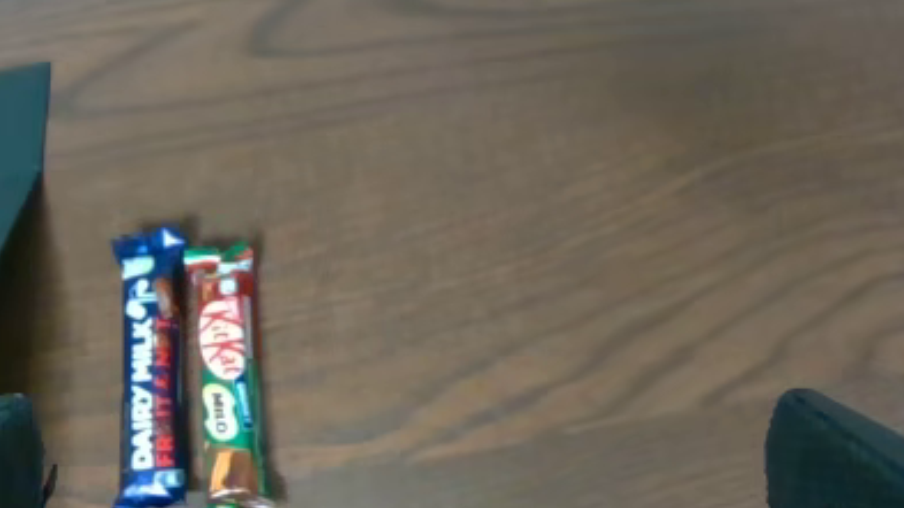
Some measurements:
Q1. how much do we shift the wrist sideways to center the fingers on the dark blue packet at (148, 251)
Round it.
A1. 5 in left.

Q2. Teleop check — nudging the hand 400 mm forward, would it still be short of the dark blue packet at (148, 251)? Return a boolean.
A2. false

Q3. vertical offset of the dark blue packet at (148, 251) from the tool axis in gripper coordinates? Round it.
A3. 5 in down.

